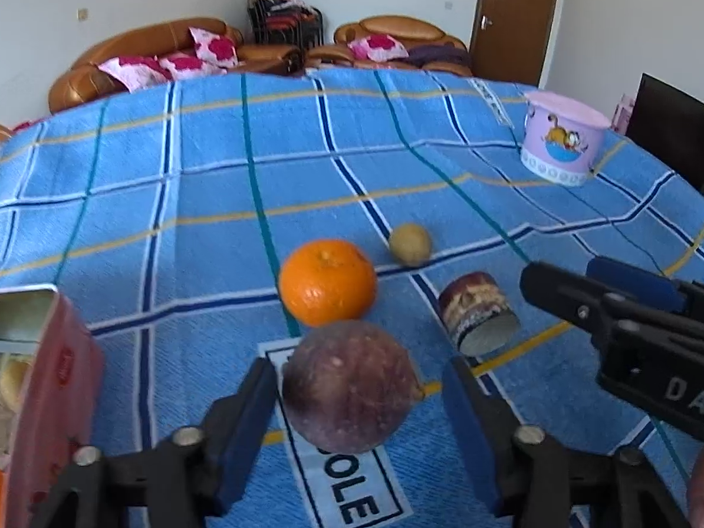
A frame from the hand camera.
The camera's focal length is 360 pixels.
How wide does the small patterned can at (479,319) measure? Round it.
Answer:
0.03 m.
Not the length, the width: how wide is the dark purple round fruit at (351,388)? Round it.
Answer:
0.04 m.
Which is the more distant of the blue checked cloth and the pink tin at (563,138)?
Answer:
The pink tin.
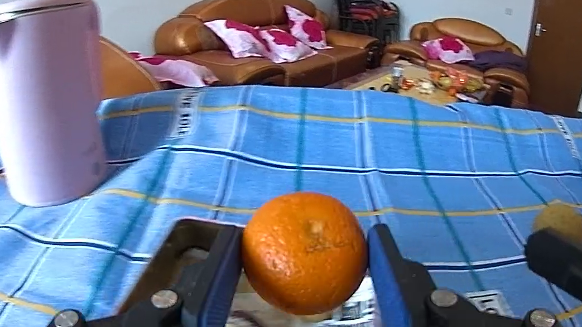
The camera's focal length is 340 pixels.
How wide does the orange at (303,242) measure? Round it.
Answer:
0.04 m.
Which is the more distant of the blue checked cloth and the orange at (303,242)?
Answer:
The blue checked cloth.
